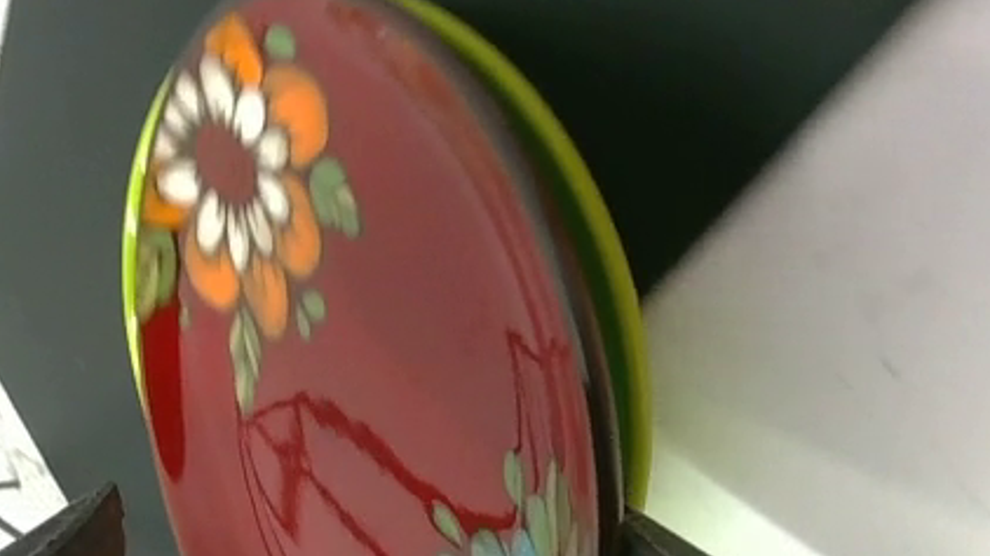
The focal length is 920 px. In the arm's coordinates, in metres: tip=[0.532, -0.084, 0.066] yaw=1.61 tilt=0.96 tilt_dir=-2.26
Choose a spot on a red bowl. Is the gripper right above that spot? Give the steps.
Red bowl: at (374, 360)
Going straight down, the gripper lands at: (402, 491)
Offset right in the picture ~ -0.007 m
Offset up in the picture ~ 0.022 m
Picture right, in the arm's axes = (cos(yaw), sin(yaw)) = (cos(1.61), sin(1.61)) = (-0.039, 0.999)
Picture up, in the arm's axes = (-sin(yaw), cos(yaw)) = (-0.999, -0.039)
Move = offset right * picture right + offset up * picture up = -0.007 * (-0.039, 0.999) + 0.022 * (-0.999, -0.039) = (-0.022, -0.008) m
Target = tip + move = (0.532, -0.084) + (-0.022, -0.008) = (0.510, -0.092) m
Distance to move = sqrt((-0.022)**2 + (-0.008)**2) = 0.023 m
Lined up (within 0.02 m)? 0.023 >= 0.02, so no
